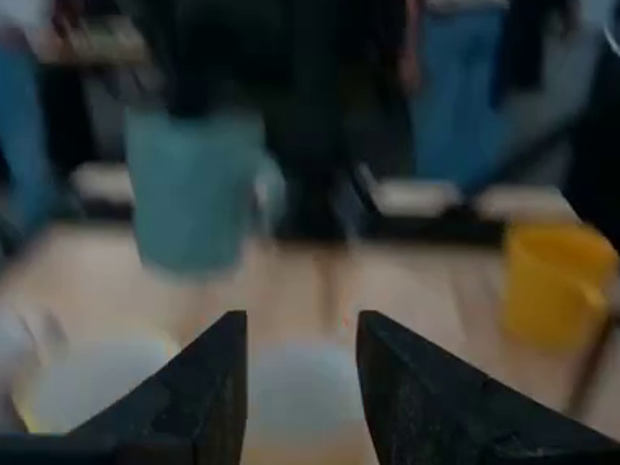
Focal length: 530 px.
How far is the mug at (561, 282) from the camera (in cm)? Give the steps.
Physical size ~ 12.0 cm
Opposite edges: (558, 348), (564, 225)
Apparent size = sqrt((564 - 558)**2 + (348 - 225)**2) = 123 px
Depth = focal length * physical size / apparent size = 530 * 12.0 / 123 = 51.7 cm
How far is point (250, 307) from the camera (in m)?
0.57
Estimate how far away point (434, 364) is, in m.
0.08
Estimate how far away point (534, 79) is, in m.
2.10
